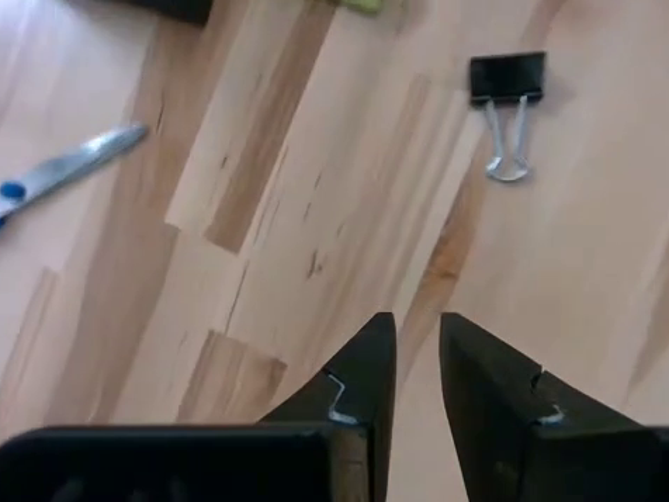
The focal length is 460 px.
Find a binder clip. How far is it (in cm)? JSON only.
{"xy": [503, 76], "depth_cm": 20.6}
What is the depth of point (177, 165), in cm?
23.0
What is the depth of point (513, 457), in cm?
6.3
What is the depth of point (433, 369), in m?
0.212
